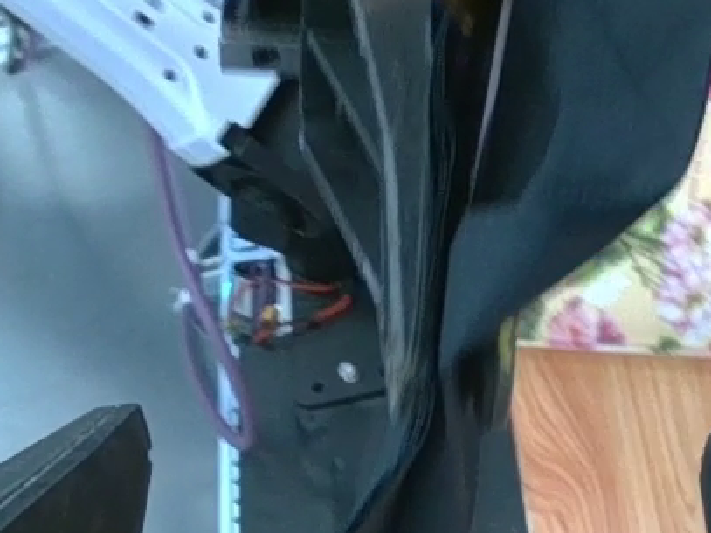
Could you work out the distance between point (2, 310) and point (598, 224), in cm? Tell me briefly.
65.8 centimetres
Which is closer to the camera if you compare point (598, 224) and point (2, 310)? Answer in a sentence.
The nearer one is point (598, 224).
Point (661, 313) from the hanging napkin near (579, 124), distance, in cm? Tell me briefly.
Straight line: 44.3 centimetres.
